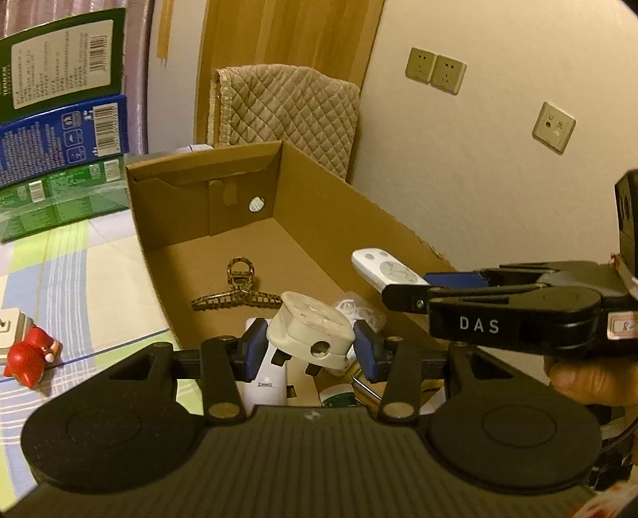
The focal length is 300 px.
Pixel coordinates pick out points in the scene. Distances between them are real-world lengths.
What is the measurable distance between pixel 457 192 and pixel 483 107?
230mm

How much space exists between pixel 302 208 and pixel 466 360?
0.330 m

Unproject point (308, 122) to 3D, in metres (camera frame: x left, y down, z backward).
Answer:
(0.009, -0.331, -0.699)

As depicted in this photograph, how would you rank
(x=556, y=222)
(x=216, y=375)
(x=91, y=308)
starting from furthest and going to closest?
(x=556, y=222), (x=91, y=308), (x=216, y=375)

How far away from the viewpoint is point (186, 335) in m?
0.280

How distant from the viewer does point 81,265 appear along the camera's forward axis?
0.310 metres

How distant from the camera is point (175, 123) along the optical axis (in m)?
0.738

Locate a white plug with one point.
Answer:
(9, 326)

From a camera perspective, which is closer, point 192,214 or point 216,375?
point 216,375

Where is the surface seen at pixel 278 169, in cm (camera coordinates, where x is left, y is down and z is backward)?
(4.8, -11.7, -40.5)

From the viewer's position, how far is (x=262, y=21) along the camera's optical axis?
19.93 inches

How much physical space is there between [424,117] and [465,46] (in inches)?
9.25

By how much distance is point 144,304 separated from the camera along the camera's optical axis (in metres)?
0.299

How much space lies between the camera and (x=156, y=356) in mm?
82

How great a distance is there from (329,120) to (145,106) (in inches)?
37.09

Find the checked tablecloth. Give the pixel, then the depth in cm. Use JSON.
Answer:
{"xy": [79, 287], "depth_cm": 28.7}

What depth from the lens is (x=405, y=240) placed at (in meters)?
0.269

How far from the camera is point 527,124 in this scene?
1.580 feet

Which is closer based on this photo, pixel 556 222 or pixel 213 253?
pixel 213 253

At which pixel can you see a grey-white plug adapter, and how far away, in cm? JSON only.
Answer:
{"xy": [311, 330], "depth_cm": 13.2}
